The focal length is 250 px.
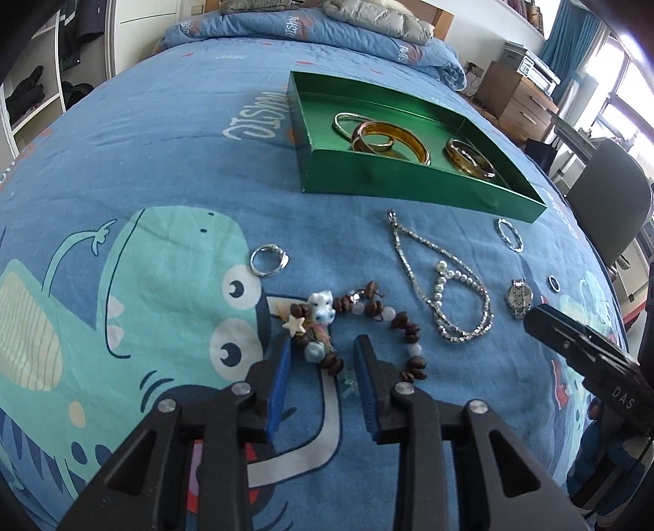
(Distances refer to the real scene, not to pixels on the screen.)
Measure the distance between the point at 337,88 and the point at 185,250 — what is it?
0.29m

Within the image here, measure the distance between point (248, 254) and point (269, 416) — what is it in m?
0.09

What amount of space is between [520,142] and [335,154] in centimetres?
203.3

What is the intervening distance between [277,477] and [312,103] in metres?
0.34

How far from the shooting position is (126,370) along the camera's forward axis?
0.09 metres

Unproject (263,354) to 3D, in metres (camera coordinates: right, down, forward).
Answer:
(-0.029, 0.038, 0.113)

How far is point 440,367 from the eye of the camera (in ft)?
0.41

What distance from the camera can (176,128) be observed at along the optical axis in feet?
0.61

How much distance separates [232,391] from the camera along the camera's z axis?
7.4 cm

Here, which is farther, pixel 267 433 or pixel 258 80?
pixel 258 80

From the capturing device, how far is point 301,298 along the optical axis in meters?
0.13

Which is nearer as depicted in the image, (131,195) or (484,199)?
(131,195)

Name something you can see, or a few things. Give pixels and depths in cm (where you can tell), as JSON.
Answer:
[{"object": "soft blue dinosaur-print duvet", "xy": [143, 172], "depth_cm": 15.0}, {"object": "beaded charm bracelet", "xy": [352, 323]}, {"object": "pearl strand", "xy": [446, 294]}]

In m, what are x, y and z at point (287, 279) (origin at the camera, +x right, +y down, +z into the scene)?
(-0.019, 0.002, 0.133)

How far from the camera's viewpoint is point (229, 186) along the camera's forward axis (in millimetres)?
155

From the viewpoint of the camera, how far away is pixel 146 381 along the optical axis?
0.09 m

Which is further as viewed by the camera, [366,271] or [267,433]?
[366,271]

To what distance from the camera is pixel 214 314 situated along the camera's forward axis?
11.6cm
